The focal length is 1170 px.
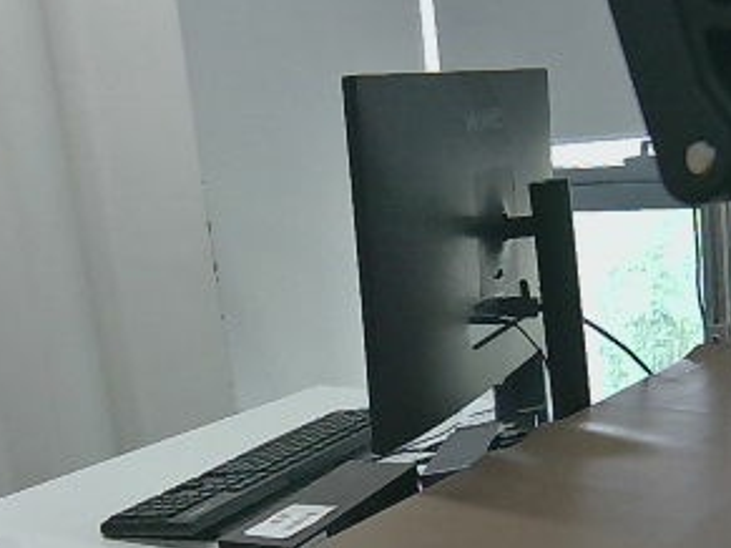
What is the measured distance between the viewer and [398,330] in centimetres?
99.5

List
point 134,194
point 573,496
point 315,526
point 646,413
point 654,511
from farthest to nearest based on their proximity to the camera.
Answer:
point 134,194
point 646,413
point 315,526
point 573,496
point 654,511

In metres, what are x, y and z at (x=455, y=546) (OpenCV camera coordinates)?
(0.066, 0.199, 0.836)

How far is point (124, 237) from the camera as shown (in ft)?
8.385

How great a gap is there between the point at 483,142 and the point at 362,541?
0.468 m

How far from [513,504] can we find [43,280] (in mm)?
1880

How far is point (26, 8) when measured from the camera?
2558mm

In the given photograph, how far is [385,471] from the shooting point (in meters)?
1.160

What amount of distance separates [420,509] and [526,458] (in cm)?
14.7

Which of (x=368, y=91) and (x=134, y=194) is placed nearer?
(x=368, y=91)

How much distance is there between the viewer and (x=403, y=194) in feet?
3.315

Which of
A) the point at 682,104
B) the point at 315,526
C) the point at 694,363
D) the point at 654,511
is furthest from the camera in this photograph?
the point at 694,363

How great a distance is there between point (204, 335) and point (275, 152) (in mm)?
422

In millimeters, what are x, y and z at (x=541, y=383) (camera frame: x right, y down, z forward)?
(216, 134, 1423)

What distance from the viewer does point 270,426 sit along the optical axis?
5.358 feet

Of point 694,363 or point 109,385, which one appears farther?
point 109,385

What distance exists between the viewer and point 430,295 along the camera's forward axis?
3.455 feet

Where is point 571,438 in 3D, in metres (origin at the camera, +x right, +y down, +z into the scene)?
(0.193, 0.154, 1.076)

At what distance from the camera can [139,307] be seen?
8.416ft

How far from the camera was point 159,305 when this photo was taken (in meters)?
2.531

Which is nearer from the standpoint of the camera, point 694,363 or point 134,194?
point 694,363

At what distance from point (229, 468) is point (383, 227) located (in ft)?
1.688

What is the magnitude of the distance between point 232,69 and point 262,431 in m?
1.081
